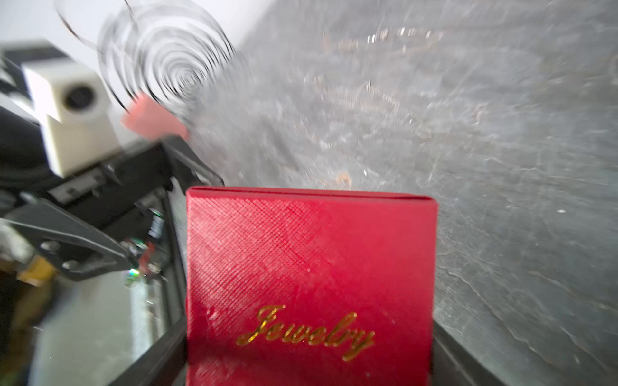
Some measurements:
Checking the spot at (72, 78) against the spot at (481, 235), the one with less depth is the spot at (72, 78).
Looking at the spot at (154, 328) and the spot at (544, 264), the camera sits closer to the spot at (544, 264).
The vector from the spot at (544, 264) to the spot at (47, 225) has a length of 0.336 meters.
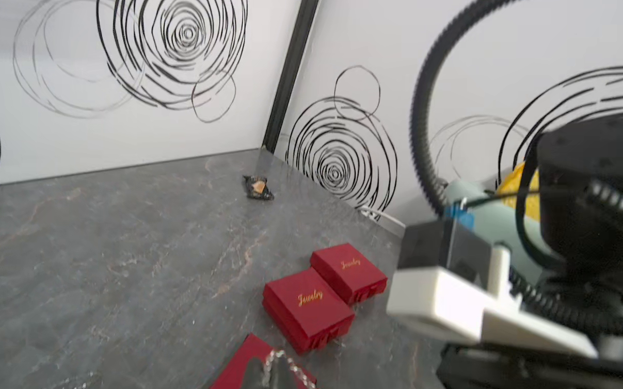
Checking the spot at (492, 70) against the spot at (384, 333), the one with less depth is the spot at (384, 333).
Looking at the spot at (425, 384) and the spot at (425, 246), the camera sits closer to the spot at (425, 246).
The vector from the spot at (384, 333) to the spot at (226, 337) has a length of 0.222 meters.
